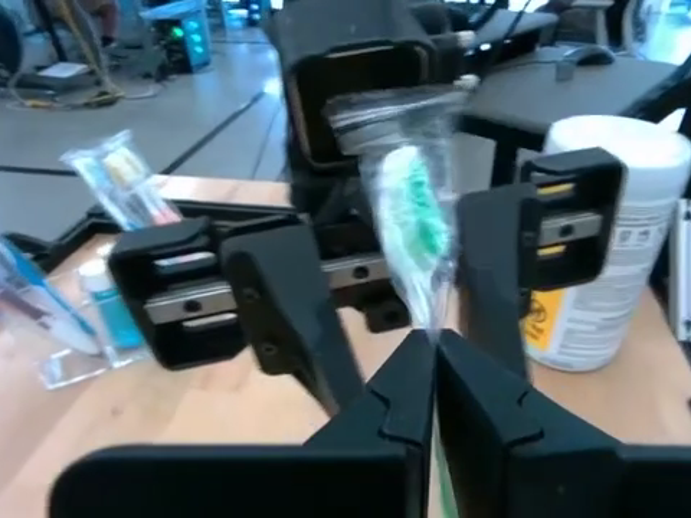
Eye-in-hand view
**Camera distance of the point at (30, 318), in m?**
about 0.406 meters

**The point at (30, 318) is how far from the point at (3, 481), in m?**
about 0.124 meters

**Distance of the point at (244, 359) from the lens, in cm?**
about 46.4 centimeters

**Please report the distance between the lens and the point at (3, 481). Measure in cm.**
about 37.7 centimeters

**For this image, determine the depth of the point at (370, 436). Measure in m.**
about 0.060 meters

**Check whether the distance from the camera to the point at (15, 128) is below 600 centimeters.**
yes

